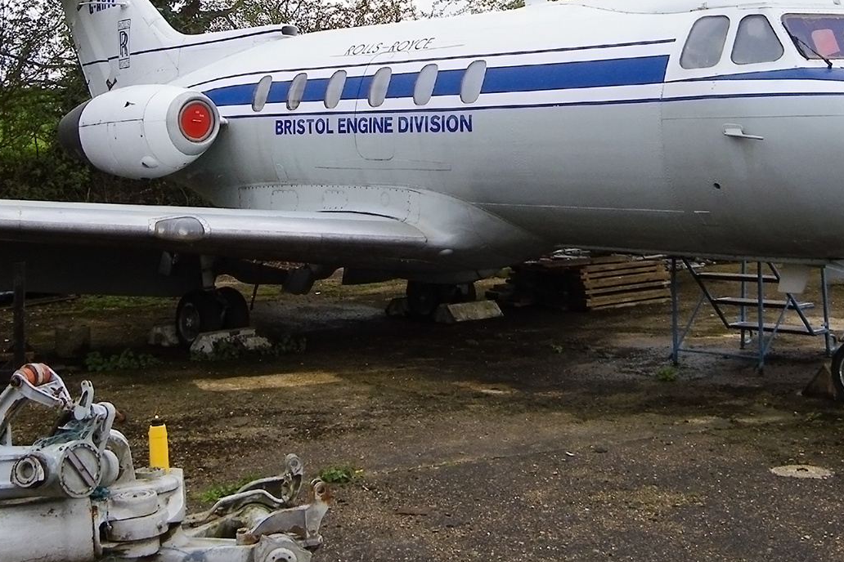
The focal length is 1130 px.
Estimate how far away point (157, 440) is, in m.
4.379
